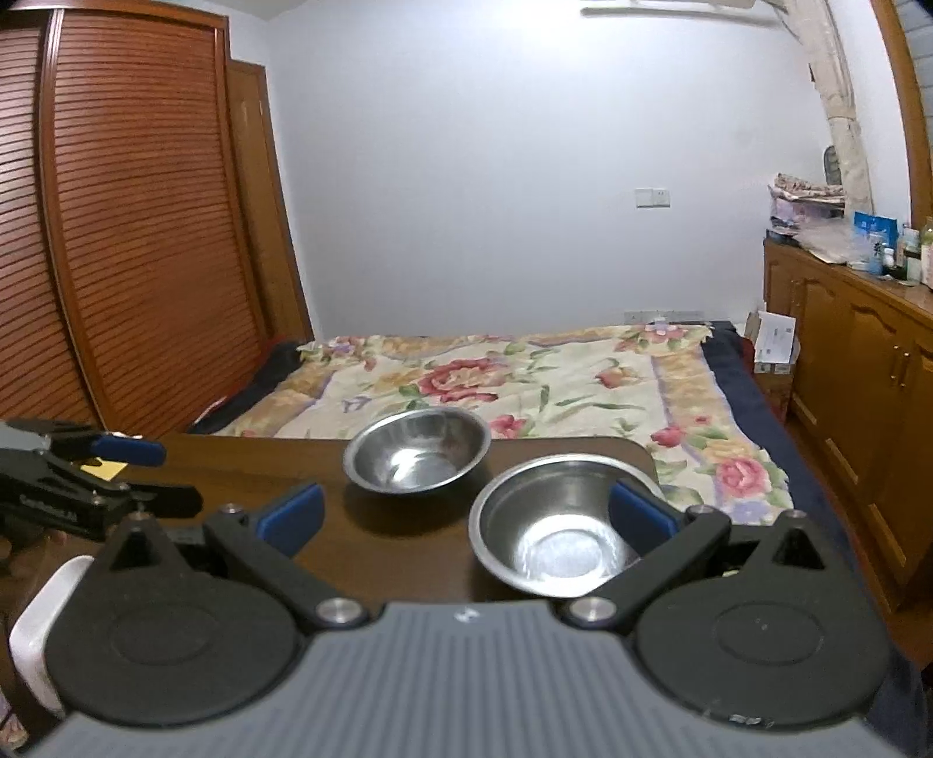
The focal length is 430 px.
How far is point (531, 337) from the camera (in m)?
1.41
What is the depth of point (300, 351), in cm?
136.2
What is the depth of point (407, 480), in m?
0.37
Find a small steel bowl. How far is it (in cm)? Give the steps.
Pixel: (413, 451)
Edge pixels: (343, 463), (490, 439)
Apparent span = sqrt((490 - 343)^2 + (463 - 439)^2) = 149 px
True span: about 12.5 cm
Distance = focal length * true span / apparent span = 430 * 12.5 / 149 = 36.1 cm
